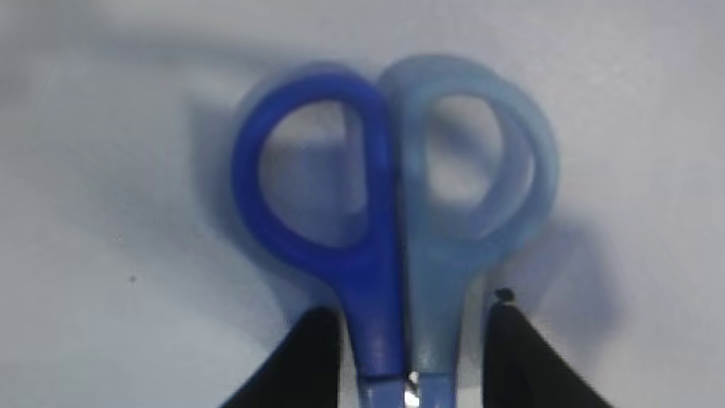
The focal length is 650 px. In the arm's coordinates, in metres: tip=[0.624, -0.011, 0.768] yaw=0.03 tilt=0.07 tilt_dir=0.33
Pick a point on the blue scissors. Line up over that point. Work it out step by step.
Blue scissors: at (400, 281)
Going straight down, the gripper lands at: (411, 353)
Offset right in the picture: about -0.003 m
Offset up in the picture: about 0.016 m
Picture right, in the arm's axes = (cos(yaw), sin(yaw)) = (cos(0.03), sin(0.03)) = (1.000, 0.030)
Picture up, in the arm's axes = (-sin(yaw), cos(yaw)) = (-0.030, 1.000)
Move = offset right * picture right + offset up * picture up = -0.003 * (1.000, 0.030) + 0.016 * (-0.030, 1.000) = (-0.003, 0.016) m
Goal = tip + move = (0.624, -0.011) + (-0.003, 0.016) = (0.621, 0.005) m
Distance to move = sqrt((-0.003)^2 + 0.016^2) = 0.016 m
Lined up to begin with (within 0.02 m)? 0.016 < 0.02, so yes
